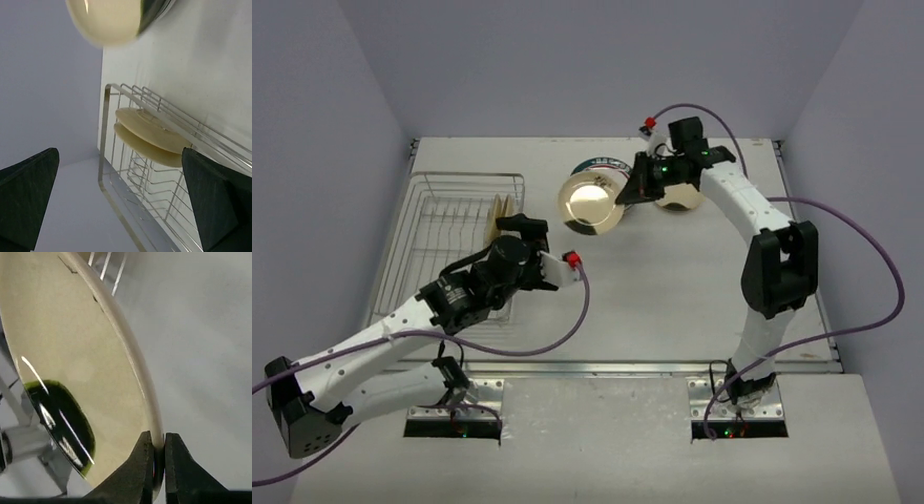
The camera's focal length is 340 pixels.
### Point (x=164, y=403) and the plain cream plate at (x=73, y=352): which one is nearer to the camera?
plain cream plate at (x=73, y=352)

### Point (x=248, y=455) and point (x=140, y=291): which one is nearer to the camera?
point (x=248, y=455)

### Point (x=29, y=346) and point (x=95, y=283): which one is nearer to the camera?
point (x=95, y=283)

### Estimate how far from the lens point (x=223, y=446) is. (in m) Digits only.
0.350

